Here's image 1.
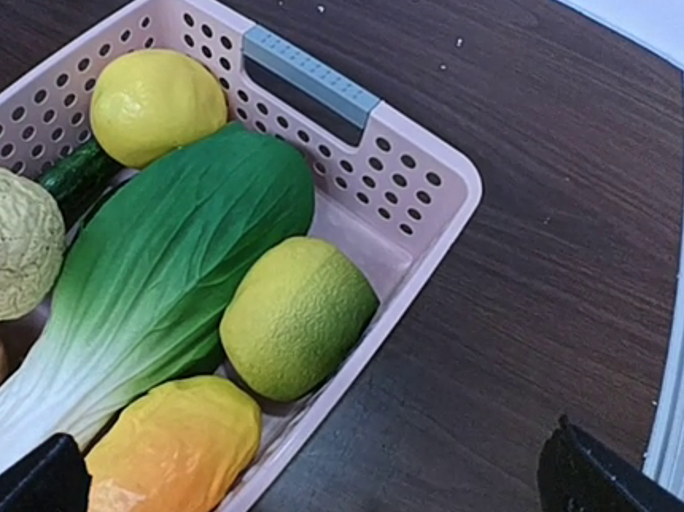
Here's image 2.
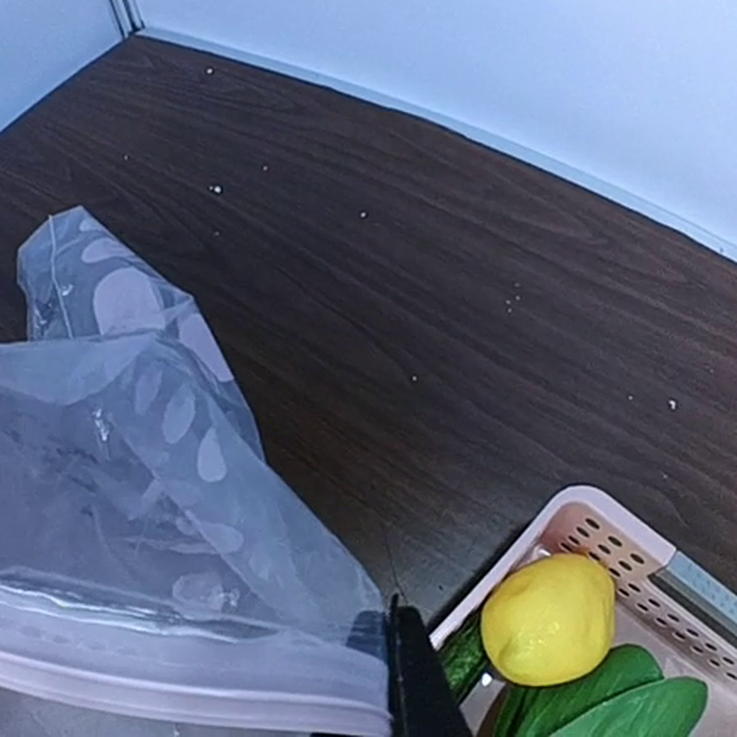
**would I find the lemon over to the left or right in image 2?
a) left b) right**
b

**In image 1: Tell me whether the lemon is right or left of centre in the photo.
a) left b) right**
a

